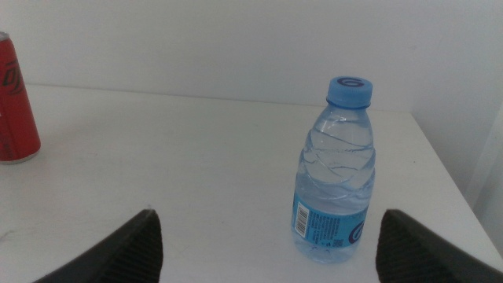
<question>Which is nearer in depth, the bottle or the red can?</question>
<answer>The bottle</answer>
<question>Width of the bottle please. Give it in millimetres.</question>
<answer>59 mm</answer>
